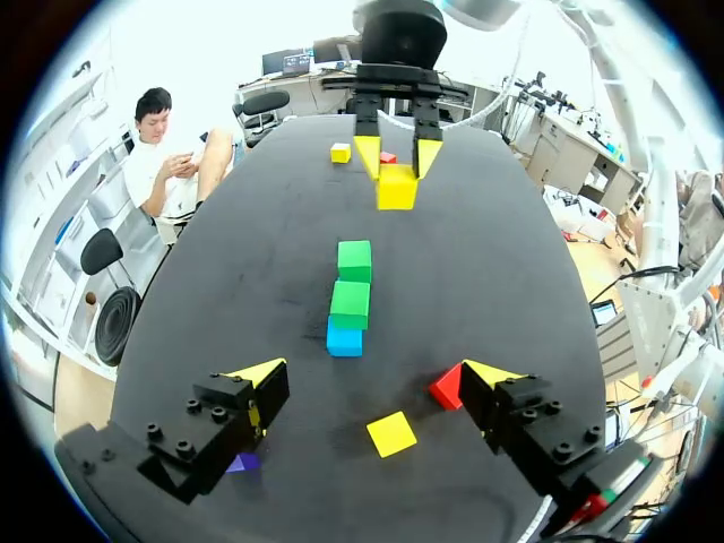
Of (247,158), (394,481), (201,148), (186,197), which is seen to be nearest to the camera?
(394,481)

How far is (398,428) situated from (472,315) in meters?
0.15

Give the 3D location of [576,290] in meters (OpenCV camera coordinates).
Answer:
(0.312, 0.020, 0.266)

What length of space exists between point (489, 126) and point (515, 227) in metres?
2.67

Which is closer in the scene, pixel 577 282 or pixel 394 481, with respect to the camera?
pixel 394 481

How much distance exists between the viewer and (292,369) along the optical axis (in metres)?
0.21

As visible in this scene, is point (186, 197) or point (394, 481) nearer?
point (394, 481)

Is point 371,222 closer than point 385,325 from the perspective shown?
No

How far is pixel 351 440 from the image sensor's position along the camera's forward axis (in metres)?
0.18

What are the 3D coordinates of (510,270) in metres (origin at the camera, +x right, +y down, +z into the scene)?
(0.187, -0.008, 0.284)

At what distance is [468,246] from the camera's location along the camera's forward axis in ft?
1.01

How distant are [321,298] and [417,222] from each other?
17.3cm

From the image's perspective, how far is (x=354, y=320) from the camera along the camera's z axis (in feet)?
0.62

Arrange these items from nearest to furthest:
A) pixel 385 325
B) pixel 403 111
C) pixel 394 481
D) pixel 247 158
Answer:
pixel 394 481 < pixel 385 325 < pixel 247 158 < pixel 403 111

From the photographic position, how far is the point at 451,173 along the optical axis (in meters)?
0.41

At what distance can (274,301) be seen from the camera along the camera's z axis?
0.837 feet

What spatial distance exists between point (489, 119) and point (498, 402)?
3.02m

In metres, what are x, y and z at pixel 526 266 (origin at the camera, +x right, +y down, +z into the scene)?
(0.220, -0.015, 0.290)

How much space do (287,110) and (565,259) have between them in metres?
3.01

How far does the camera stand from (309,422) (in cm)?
18.4

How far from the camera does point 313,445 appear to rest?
17.2 centimetres

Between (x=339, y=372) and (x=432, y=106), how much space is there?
0.26m

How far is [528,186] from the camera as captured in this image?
41.5 centimetres
